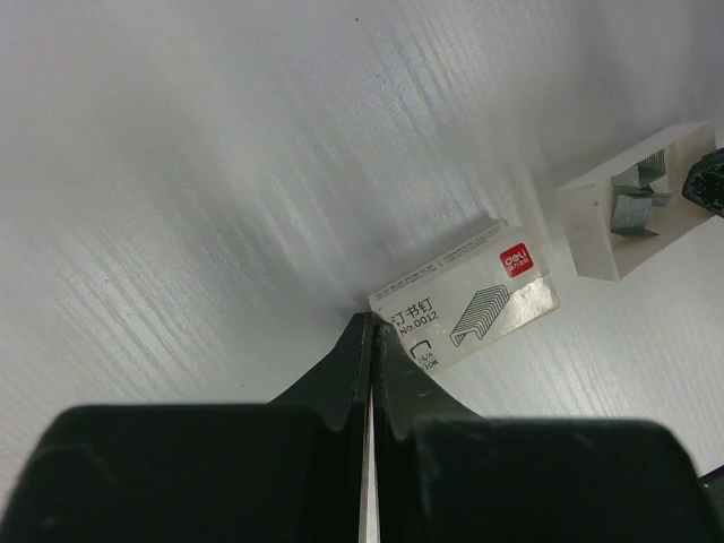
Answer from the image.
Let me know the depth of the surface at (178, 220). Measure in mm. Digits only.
132
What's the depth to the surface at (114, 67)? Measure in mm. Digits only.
118
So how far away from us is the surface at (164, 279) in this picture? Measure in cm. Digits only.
13.7
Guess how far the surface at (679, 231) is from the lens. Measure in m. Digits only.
0.138
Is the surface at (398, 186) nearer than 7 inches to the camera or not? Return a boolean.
True
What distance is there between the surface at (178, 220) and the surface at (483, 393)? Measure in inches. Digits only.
4.9
